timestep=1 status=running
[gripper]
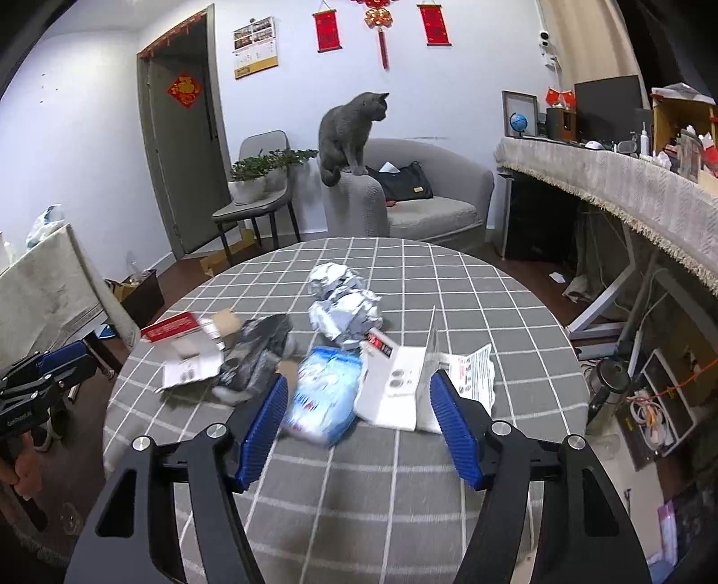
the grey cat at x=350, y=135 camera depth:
79.8 cm
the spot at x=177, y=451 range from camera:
6.4 cm
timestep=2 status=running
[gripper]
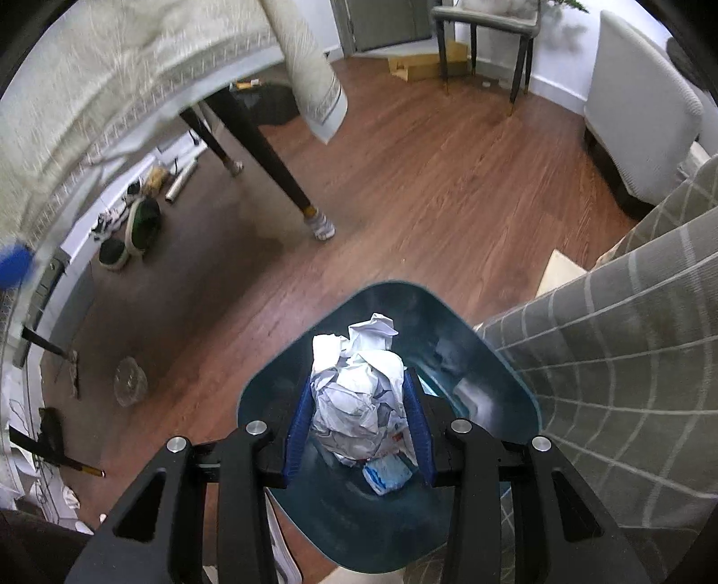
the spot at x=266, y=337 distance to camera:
56.9 cm
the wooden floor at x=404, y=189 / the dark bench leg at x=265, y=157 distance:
38.7 cm
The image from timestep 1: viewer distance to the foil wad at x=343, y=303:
22.7 cm
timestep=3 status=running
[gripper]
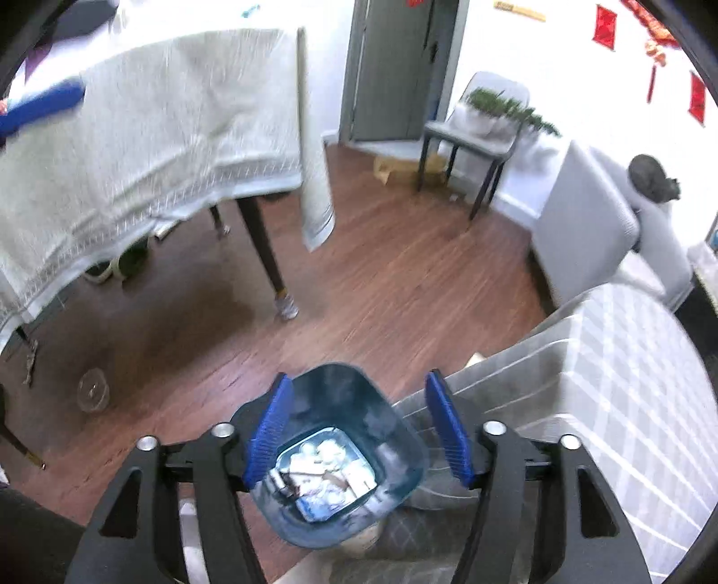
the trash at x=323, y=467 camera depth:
51.8 cm
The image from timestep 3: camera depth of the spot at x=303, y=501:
42.8 cm
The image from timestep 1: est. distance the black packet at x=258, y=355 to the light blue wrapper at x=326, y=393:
5.2 cm
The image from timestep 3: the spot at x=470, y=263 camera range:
107.0 cm
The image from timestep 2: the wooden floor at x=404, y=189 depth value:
68.4 cm
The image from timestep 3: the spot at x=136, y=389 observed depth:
55.9 cm
